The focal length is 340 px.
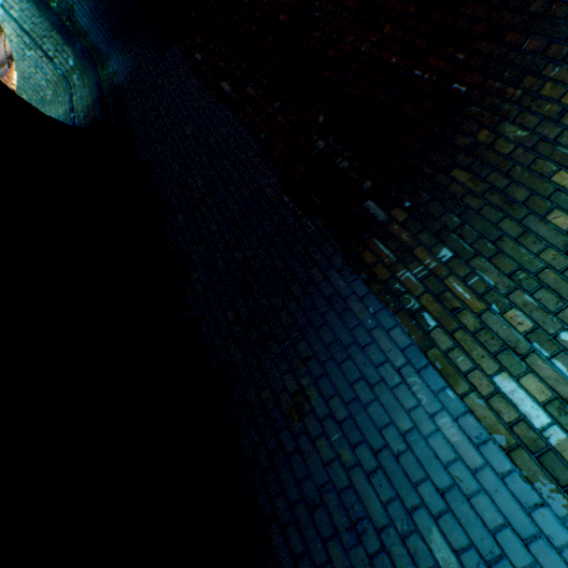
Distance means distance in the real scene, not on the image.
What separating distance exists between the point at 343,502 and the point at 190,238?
270cm

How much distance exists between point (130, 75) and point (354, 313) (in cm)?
708

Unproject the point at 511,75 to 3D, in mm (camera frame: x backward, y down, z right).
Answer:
(-2298, -1369, 1513)

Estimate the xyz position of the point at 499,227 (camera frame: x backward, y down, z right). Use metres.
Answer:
(-2.09, -0.34, 1.33)

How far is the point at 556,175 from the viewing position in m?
1.98

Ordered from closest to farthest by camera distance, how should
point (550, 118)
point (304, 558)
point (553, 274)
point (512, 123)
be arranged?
point (304, 558)
point (553, 274)
point (550, 118)
point (512, 123)

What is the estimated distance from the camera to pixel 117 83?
7059 millimetres

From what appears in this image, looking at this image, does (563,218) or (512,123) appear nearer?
(563,218)

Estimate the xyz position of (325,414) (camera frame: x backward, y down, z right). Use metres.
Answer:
(-2.05, 0.80, 0.26)

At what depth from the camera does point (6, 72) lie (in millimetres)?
12155

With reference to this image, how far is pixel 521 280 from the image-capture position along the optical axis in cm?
190

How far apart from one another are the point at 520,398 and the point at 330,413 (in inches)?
39.5

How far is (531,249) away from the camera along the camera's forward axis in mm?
1932

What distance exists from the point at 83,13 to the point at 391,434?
10.4 metres

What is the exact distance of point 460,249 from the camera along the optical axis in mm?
2162

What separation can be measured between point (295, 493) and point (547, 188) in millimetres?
2299

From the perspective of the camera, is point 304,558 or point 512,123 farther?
point 512,123

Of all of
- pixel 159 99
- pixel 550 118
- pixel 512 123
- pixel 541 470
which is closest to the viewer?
pixel 541 470

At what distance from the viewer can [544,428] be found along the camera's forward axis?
1.54 m

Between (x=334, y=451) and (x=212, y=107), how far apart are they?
4.54 metres

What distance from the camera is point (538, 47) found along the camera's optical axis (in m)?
2.19

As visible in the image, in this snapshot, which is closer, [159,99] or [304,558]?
[304,558]

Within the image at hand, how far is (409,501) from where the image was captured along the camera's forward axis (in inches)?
64.5
